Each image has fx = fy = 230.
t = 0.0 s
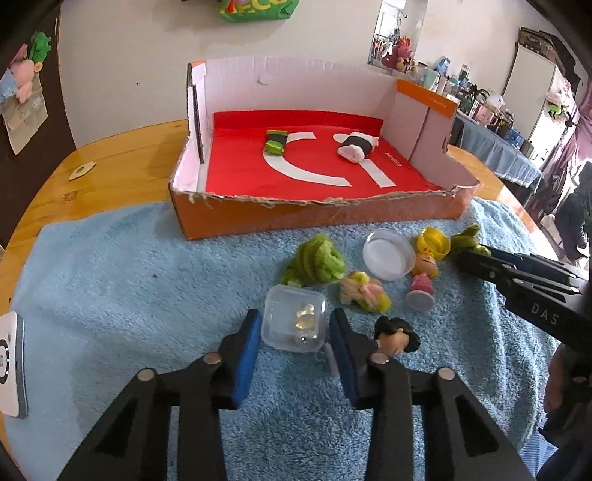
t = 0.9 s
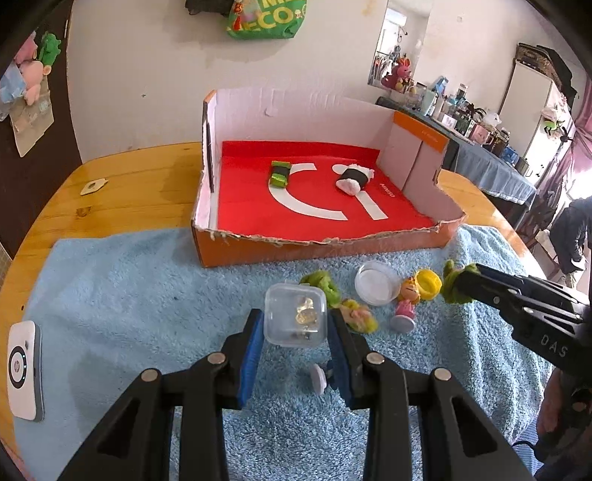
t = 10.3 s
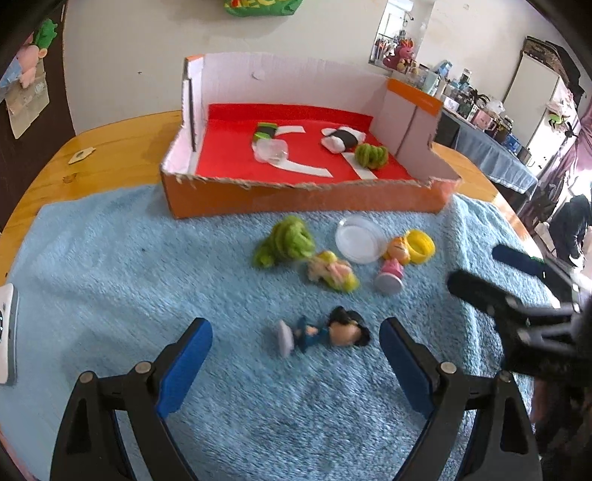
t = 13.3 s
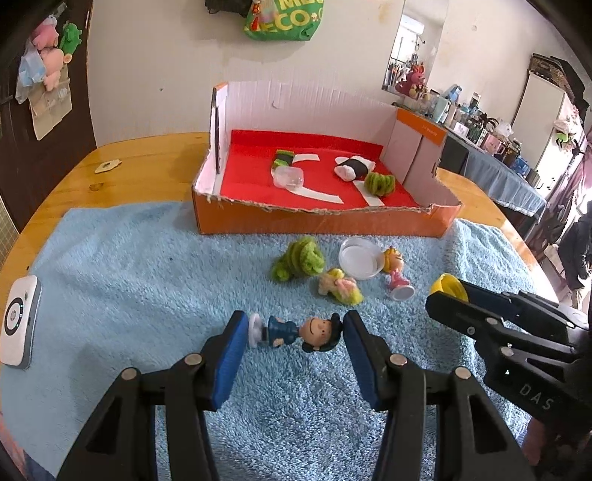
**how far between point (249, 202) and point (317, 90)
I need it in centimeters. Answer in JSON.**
{"result_cm": 24.8}

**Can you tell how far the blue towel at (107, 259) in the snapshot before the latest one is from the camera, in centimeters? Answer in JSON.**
{"result_cm": 13.1}

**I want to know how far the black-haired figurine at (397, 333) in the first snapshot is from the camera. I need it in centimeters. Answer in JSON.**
{"result_cm": 10.9}

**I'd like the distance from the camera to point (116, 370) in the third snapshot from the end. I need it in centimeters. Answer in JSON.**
{"result_cm": 10.5}

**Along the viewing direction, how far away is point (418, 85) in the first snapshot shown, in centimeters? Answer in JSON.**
{"result_cm": 22.9}

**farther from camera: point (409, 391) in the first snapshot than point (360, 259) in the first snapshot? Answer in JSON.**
{"result": false}

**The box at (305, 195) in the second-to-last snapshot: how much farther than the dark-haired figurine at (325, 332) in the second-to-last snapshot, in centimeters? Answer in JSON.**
{"result_cm": 4.7}

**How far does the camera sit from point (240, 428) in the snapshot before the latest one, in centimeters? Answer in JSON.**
{"result_cm": 8.6}

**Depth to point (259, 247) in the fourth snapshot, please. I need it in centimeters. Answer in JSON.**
{"result_cm": 19.4}

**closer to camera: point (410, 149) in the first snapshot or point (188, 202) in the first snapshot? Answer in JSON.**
{"result": "point (188, 202) in the first snapshot"}

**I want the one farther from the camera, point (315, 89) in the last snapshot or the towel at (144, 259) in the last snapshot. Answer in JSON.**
{"result": "point (315, 89) in the last snapshot"}

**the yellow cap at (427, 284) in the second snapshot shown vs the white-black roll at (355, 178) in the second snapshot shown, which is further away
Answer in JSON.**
{"result": "white-black roll"}

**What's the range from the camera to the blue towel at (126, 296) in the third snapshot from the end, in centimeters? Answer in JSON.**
{"result_cm": 14.8}

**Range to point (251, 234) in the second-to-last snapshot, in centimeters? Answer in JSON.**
{"result_cm": 16.7}

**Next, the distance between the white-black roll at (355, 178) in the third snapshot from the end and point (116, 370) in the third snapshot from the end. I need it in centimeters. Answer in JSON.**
{"result_cm": 32.7}

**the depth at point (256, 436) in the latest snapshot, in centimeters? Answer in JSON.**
{"result_cm": 9.2}

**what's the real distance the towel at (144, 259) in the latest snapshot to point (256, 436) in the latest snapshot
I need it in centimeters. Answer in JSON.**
{"result_cm": 15.9}

